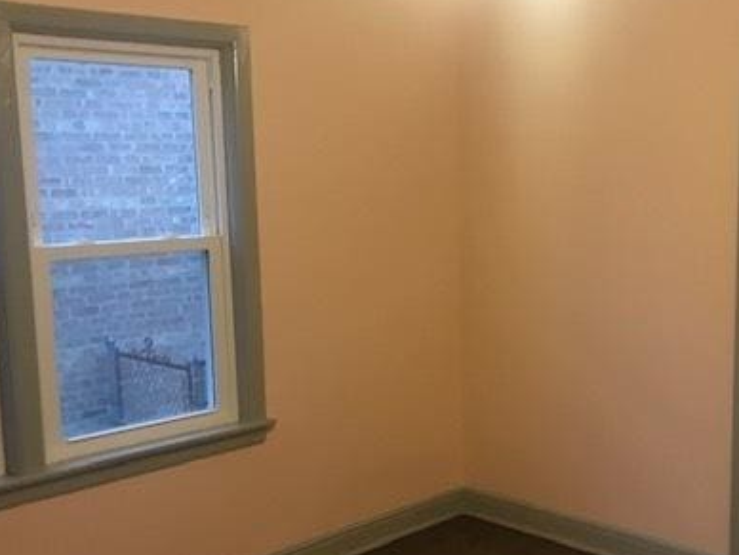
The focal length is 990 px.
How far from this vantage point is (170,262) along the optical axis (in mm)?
3571

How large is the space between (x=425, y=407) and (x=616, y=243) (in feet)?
3.77

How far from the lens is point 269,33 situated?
3635 mm

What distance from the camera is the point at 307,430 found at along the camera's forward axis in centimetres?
388

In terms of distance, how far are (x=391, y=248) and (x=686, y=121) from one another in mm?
1299

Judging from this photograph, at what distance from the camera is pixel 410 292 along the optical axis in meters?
4.20

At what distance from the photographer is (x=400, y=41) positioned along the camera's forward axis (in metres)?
4.04

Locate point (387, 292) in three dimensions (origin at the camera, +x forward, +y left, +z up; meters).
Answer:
(4.11, -0.08, -0.06)

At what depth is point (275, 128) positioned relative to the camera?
368 cm

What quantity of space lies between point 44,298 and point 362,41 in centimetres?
156

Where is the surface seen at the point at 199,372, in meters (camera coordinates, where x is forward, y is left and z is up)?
(3.68, 0.62, -0.35)

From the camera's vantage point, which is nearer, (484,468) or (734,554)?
(734,554)

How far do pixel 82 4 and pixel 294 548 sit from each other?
208 cm

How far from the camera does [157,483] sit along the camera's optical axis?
347cm

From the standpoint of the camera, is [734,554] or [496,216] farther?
[496,216]

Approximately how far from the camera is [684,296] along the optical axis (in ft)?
11.6

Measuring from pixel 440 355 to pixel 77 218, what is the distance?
1715 mm

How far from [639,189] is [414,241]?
1.00 metres

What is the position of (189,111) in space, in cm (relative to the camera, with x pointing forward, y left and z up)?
(358, 63, 58)

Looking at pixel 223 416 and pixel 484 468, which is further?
pixel 484 468

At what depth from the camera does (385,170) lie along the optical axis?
4.04 metres
